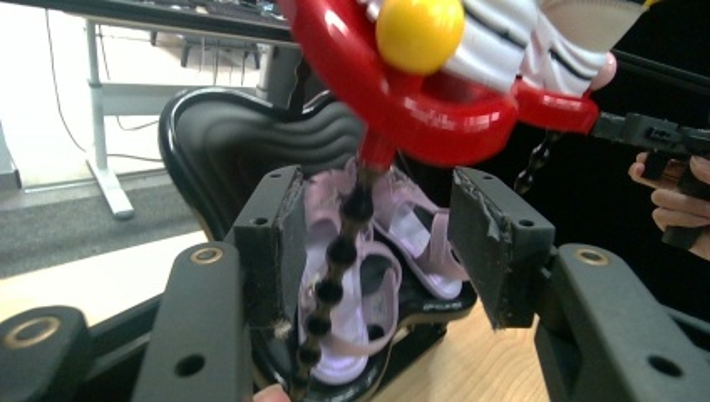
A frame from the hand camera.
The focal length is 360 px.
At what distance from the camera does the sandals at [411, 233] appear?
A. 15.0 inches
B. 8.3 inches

A

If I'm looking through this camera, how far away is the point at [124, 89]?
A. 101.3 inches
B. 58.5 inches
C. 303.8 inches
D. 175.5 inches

B

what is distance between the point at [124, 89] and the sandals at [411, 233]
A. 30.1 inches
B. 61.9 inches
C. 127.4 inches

B

